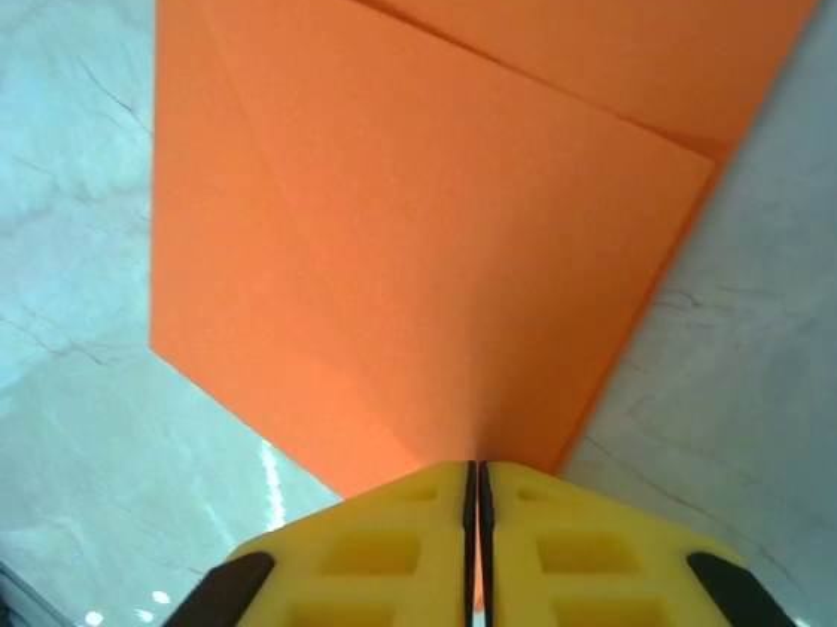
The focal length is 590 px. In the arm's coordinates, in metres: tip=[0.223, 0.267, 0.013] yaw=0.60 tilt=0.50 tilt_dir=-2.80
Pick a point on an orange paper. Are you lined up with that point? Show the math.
Orange paper: at (449, 134)
Going straight down, the gripper lands at: (494, 472)
Gap right in the image ≈ -0.002 m
Gap up in the image ≈ 0.056 m
Image right, in the arm's axes = (cos(yaw), sin(yaw)) = (cos(0.60), sin(0.60)) = (0.825, 0.565)
Image up, in the arm's axes = (-sin(yaw), cos(yaw)) = (-0.565, 0.825)
Move = gap right * image right + gap up * image up = -0.002 * (0.825, 0.565) + 0.056 * (-0.565, 0.825) = (-0.033, 0.045) m
Target = tip + move = (0.223, 0.267) + (-0.033, 0.045) = (0.190, 0.312) m
Distance to move = sqrt((-0.033)^2 + 0.045^2) = 0.056 m
Lined up (within 0.02 m)? 0.056 >= 0.02, so no
